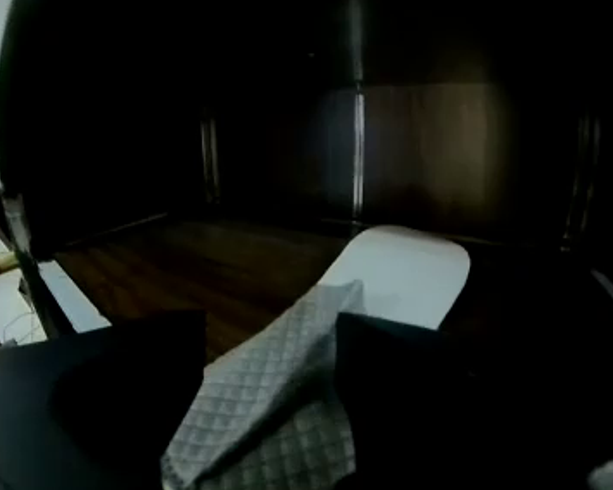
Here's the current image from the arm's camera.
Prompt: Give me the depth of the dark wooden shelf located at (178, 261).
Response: 323 mm

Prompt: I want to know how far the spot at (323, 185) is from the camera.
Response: 474 mm

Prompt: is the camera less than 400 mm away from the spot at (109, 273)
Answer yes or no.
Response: yes

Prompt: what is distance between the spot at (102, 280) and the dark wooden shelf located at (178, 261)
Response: 98 mm

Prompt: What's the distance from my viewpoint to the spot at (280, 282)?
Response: 298 mm

